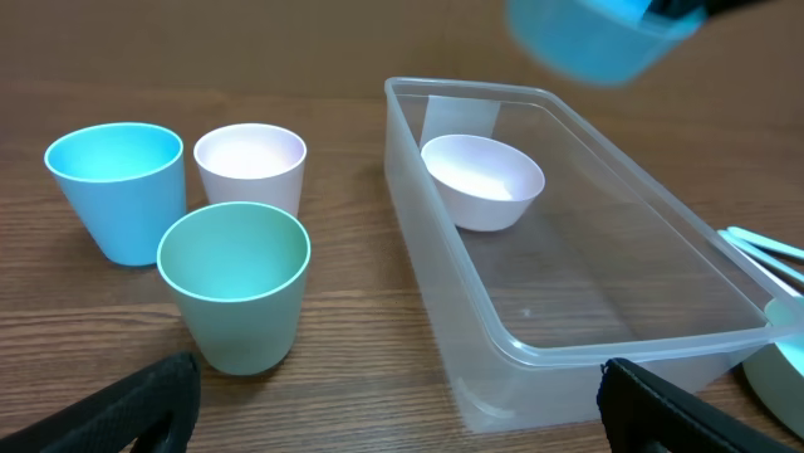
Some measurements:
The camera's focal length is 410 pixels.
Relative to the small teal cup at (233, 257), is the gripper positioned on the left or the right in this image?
right
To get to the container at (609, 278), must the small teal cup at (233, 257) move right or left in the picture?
right
